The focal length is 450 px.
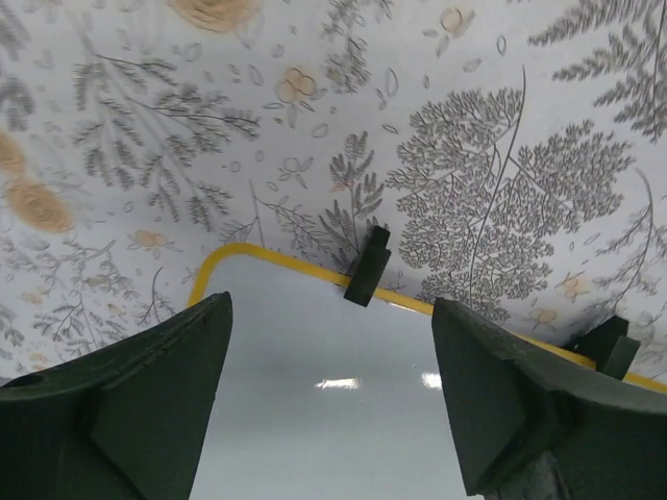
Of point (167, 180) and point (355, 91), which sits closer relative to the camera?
point (355, 91)

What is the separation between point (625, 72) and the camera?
16.8 cm

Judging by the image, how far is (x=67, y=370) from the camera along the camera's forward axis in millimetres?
84

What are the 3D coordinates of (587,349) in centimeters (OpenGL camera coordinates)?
(14.7, -5.7, -25.5)

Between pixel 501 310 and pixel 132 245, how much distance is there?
0.231 meters

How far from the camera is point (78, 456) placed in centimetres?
6.3

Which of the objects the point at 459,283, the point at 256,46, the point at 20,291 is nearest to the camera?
the point at 256,46

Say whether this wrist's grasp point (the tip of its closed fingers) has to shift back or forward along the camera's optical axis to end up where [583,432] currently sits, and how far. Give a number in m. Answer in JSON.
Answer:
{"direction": "back", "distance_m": 0.092}

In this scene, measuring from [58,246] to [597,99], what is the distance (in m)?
0.311

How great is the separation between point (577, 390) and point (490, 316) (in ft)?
0.693

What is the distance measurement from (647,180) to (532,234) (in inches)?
2.13

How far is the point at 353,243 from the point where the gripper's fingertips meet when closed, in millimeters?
104

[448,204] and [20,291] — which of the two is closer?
[448,204]

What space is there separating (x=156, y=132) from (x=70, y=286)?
16.8 centimetres

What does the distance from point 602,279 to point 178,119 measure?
0.234 meters

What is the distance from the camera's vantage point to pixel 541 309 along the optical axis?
264 millimetres

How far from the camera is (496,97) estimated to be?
182 mm

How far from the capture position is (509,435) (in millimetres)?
81

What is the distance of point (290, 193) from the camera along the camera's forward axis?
23.2cm

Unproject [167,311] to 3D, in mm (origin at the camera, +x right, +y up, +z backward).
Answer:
(-120, -45, -324)

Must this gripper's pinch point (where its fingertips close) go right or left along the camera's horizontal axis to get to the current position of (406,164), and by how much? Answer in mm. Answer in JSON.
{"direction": "right", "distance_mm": 36}

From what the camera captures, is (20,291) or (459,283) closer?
(459,283)

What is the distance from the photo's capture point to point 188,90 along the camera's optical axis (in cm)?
20.0

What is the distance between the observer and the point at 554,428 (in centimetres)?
6.4

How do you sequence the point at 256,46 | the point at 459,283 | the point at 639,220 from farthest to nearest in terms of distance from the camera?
the point at 459,283 → the point at 639,220 → the point at 256,46

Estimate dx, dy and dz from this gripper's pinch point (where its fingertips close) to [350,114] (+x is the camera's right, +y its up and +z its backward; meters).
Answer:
(0.009, 0.080, -0.048)

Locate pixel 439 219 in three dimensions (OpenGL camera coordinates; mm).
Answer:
(54, 16, -229)
